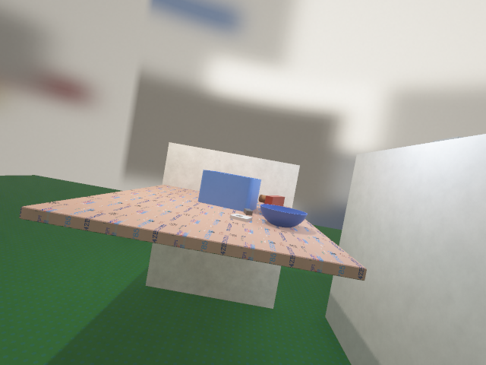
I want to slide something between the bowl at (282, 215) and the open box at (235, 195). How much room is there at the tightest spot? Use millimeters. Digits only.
119
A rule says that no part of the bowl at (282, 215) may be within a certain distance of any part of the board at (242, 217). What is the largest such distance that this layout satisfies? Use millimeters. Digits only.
38
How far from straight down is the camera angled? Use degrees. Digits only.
88
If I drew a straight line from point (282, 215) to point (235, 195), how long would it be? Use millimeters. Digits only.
309
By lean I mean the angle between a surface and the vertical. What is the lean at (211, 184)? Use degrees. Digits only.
0
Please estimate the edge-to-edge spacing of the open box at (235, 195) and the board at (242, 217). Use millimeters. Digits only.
150
